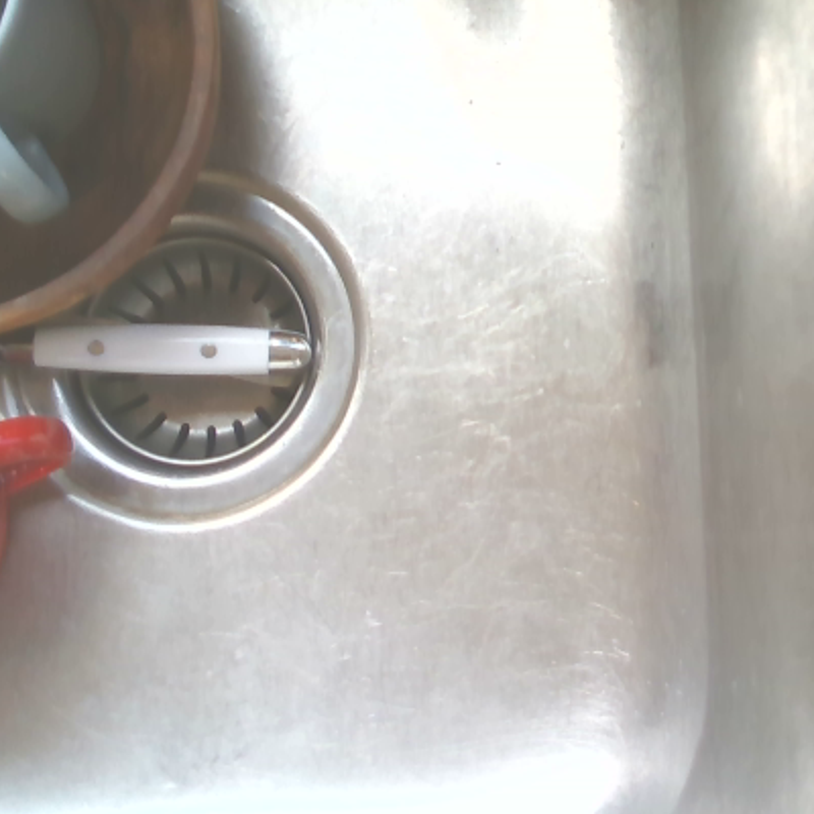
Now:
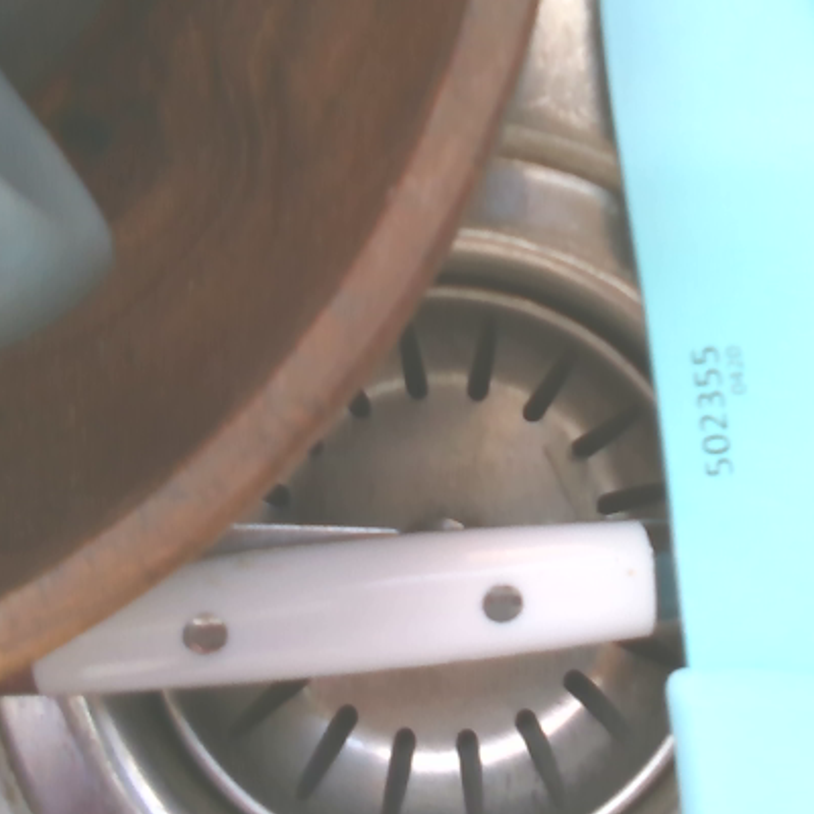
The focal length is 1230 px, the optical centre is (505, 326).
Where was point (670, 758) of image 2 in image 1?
[281, 420]
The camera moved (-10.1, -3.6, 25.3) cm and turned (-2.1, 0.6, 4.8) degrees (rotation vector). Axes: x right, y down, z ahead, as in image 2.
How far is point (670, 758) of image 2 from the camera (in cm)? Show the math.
Match in image 1: (281, 420)
Lens distortion: small
Without the rotation = (281, 420) rotated by (2.1, -0.6, -4.8) degrees = (275, 394)
Parallax in x = 275 − 670 = -395 px
Pixels from centre = 275 − 505 = -230 px
Depth = (focal length × move right − pixels from centre × move ahead) / parallax = (1230 × (-10.1) − (-230) × 25.3) / (-395) = (-12423 − (-5819)) / (-395) = -6604 / (-395) = 16.7 cm
